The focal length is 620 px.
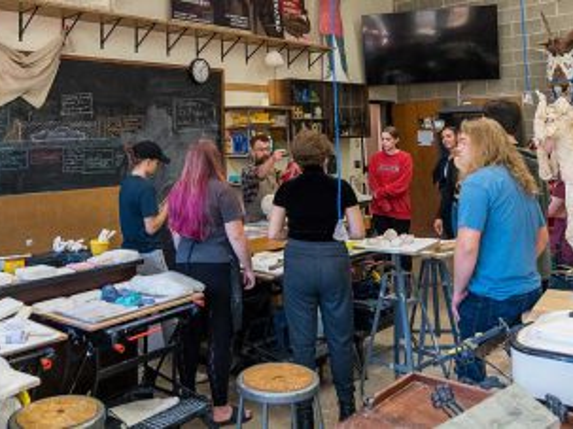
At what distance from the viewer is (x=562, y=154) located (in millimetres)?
2176

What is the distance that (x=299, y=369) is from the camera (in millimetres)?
2340

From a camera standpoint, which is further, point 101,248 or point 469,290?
point 101,248

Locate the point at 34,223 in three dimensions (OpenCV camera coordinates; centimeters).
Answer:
(-168, 6, 412)

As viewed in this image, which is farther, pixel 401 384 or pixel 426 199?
pixel 426 199

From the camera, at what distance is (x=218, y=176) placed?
2.90 m

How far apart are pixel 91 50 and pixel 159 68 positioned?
0.62 m

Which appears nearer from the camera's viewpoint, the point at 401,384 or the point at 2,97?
the point at 401,384

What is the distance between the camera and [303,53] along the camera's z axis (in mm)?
6482

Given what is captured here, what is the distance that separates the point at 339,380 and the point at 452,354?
110cm

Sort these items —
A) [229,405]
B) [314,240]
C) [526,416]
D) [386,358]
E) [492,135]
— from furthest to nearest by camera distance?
[386,358], [229,405], [314,240], [492,135], [526,416]

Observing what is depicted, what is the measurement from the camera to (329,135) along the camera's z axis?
643 centimetres

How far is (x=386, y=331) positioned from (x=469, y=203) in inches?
101

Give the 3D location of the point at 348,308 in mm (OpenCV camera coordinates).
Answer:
(274, 417, 2731)

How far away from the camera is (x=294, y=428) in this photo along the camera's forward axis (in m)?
2.34

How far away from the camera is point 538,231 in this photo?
2265 millimetres

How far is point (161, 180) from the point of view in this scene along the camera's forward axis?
5144 millimetres

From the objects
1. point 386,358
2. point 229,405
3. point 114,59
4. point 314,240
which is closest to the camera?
point 314,240

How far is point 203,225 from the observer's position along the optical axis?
287cm

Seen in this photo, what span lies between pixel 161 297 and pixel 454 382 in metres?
1.57

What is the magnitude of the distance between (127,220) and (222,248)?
0.71 meters

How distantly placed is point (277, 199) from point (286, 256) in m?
0.25

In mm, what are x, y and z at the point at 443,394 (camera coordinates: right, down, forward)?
(350, 402, 1388)
